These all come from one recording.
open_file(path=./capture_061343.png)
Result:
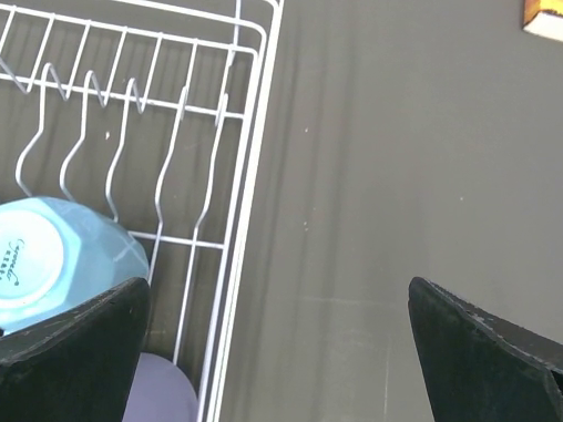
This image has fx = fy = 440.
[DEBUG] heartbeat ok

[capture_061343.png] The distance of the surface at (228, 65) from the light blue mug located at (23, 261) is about 0.243 m.
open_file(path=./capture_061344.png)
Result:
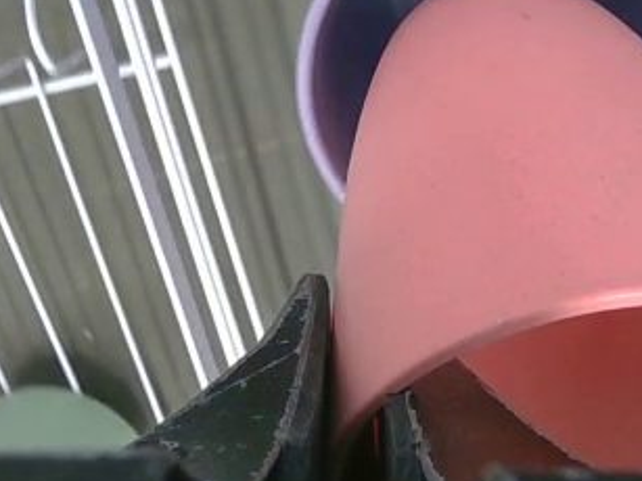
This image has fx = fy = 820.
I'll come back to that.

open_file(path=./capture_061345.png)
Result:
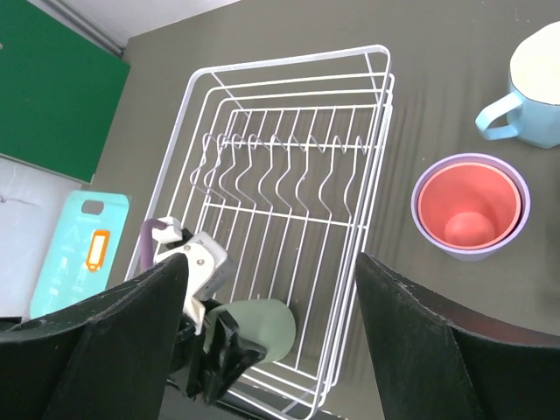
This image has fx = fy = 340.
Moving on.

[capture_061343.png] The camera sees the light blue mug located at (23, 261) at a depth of 0.209 m.
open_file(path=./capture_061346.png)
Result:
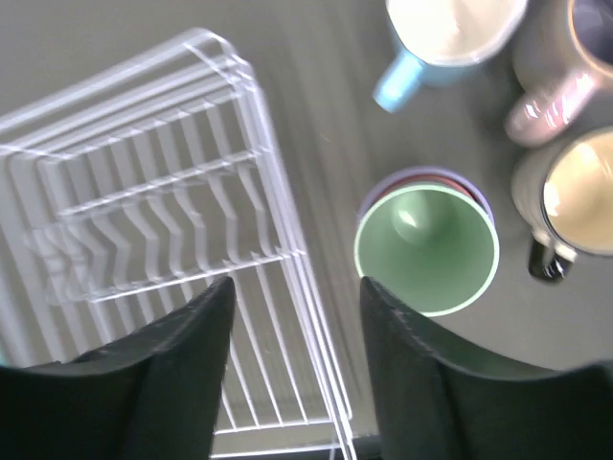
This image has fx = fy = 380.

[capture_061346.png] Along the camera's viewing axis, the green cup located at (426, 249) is 0.342 m out.
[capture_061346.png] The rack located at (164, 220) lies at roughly 0.429 m from the camera.
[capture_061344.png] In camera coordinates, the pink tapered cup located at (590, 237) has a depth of 0.093 m.
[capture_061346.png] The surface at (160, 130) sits 0.408 m from the camera.
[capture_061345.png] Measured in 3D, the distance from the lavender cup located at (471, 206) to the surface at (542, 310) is 0.121 m.
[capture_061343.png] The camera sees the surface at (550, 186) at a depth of 0.388 m.
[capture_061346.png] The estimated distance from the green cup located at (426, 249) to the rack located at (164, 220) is 0.287 m.
